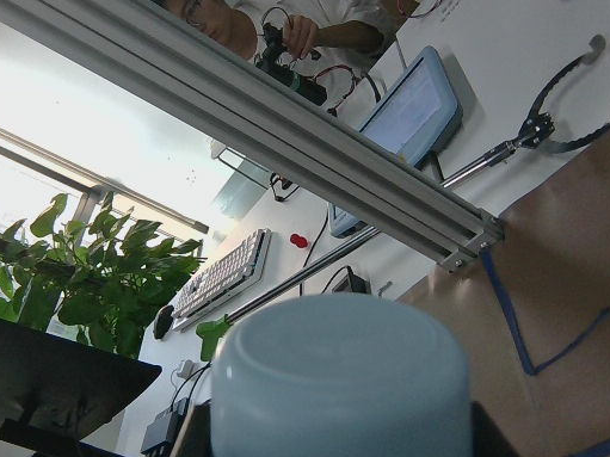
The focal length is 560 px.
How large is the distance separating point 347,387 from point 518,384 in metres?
0.385

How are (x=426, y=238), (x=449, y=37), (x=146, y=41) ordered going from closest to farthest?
(x=146, y=41) < (x=426, y=238) < (x=449, y=37)

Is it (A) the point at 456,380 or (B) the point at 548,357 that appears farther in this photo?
(B) the point at 548,357

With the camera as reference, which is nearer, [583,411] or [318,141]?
[583,411]

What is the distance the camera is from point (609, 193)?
1.554 ft

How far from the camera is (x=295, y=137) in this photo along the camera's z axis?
469 mm

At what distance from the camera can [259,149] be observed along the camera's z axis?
47.4cm

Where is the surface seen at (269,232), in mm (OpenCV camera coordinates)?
(-76, 8, 1176)

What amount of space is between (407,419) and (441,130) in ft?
2.506

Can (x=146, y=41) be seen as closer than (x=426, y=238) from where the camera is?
Yes

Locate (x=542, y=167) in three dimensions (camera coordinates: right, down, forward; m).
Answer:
(0.263, -0.068, 0.621)

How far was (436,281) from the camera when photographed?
1.992 feet

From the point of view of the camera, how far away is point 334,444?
0.342 feet

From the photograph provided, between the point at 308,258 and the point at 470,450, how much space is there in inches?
34.56

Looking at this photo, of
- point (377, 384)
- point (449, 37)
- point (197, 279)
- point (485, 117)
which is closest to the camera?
point (377, 384)

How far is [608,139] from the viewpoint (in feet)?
1.735

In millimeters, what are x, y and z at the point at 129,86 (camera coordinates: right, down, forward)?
(-137, -111, 430)

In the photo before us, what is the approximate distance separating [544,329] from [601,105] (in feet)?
0.924

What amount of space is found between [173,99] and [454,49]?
2.227ft

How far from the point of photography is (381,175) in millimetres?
501

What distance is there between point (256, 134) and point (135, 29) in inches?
4.81

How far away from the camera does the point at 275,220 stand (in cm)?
121.2

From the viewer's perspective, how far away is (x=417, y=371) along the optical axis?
4.56 inches
